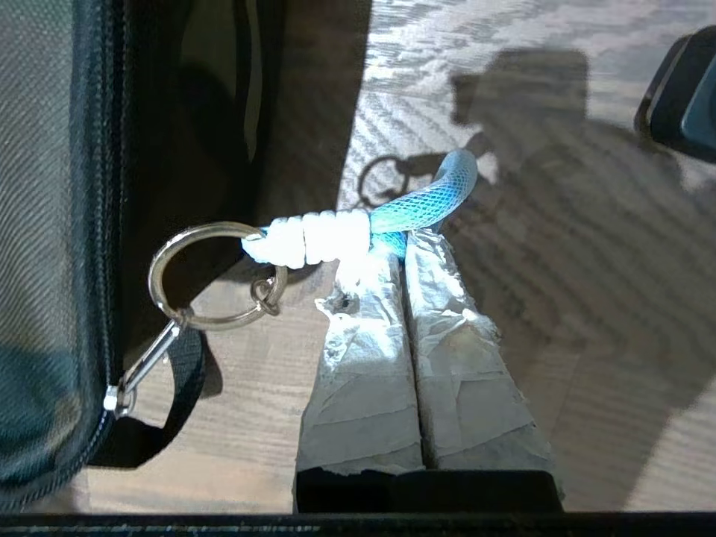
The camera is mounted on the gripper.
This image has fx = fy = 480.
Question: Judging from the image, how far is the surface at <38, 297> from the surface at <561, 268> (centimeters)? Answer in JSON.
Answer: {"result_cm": 24.6}

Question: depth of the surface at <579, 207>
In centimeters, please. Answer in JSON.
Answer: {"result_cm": 25.8}

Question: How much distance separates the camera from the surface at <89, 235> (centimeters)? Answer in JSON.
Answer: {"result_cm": 10.9}

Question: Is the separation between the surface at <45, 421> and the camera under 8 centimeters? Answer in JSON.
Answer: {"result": false}

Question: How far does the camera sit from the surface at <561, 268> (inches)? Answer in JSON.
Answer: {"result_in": 10.6}

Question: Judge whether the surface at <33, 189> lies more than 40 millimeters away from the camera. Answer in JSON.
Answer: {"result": true}

